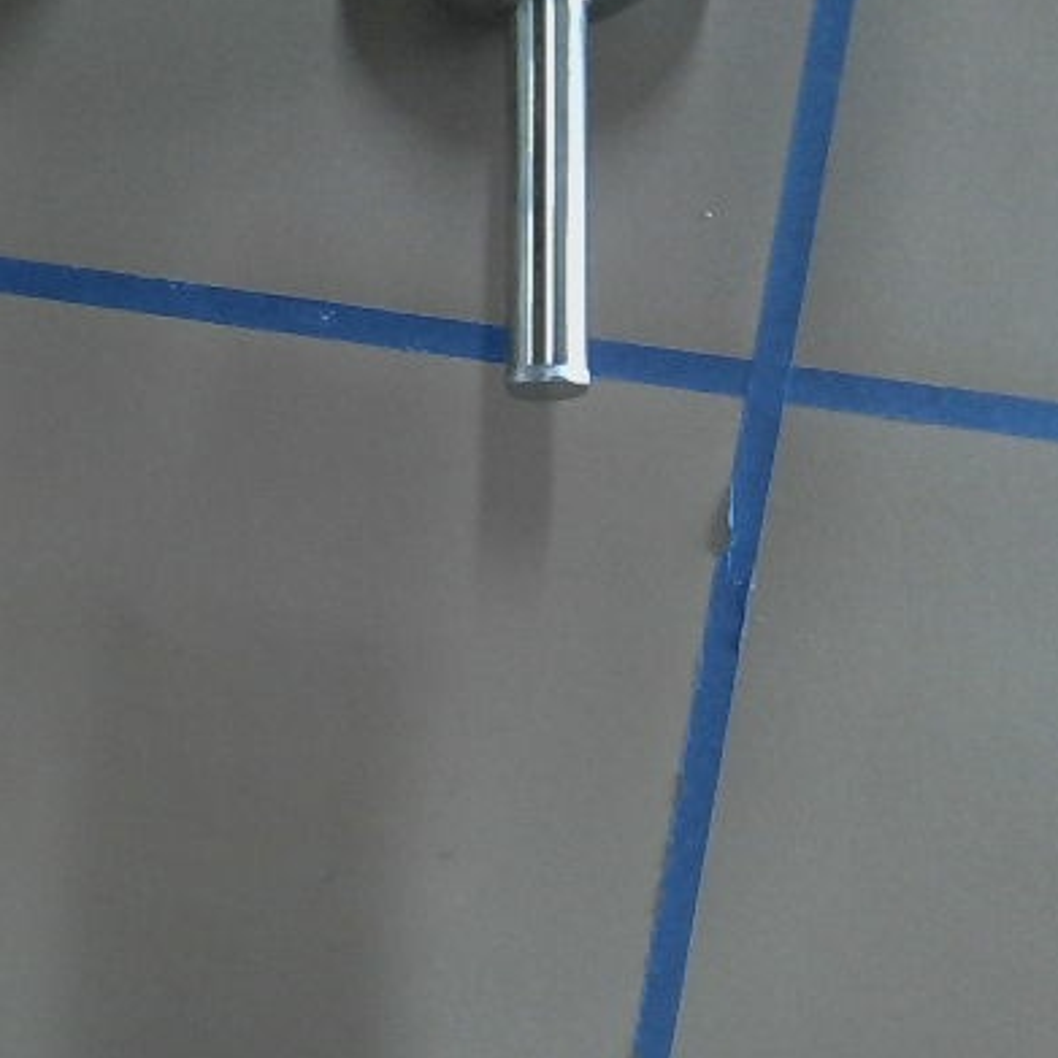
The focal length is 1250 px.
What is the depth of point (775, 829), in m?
0.332
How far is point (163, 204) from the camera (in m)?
0.346
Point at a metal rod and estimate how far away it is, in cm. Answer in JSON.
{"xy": [547, 339], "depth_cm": 27.9}
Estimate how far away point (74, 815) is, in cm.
35.1
